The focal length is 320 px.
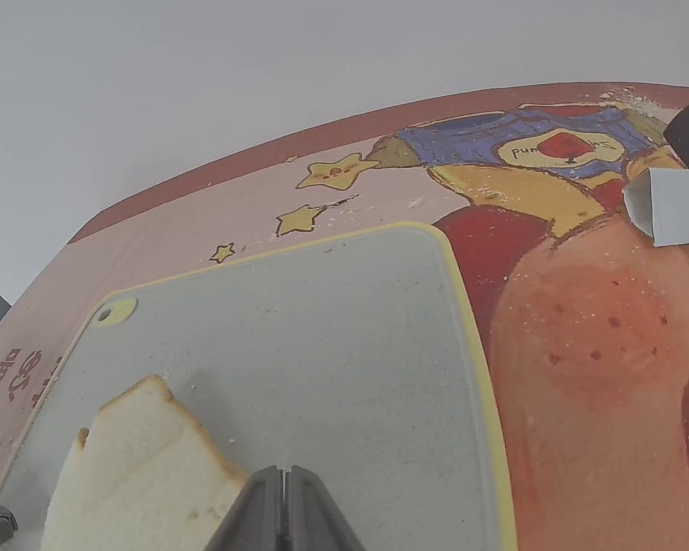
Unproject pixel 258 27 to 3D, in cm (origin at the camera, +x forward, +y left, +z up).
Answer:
(31.1, 8.6, 29.0)

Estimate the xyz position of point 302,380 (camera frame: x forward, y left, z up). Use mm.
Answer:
(118, 16, -41)

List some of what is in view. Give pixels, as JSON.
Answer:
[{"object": "white holder", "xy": [678, 203]}, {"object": "bread", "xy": [127, 502]}]

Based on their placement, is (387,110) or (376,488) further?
(387,110)

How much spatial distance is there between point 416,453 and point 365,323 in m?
0.057

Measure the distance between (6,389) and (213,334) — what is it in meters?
0.239

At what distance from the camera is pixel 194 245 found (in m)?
0.239

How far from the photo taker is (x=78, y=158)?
1.392ft

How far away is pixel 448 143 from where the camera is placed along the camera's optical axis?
0.249 meters

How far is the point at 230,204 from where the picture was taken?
0.279 m

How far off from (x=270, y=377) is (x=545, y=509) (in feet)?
0.347

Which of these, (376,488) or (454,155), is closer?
(376,488)

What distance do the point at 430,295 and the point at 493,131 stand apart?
0.630 ft

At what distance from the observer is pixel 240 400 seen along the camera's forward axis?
11.7 cm

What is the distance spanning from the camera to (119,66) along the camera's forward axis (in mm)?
333

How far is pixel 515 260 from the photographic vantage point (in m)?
0.140

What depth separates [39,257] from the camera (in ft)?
1.965

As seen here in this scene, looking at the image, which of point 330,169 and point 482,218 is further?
point 330,169
